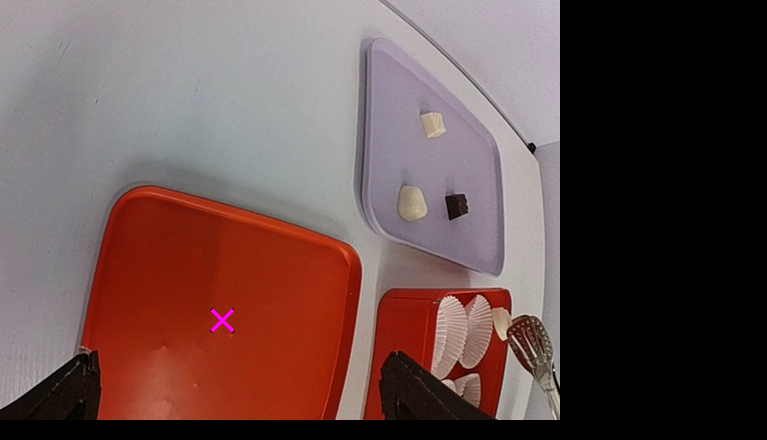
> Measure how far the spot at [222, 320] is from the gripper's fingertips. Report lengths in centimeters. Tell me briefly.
Approximately 10.7 centimetres.
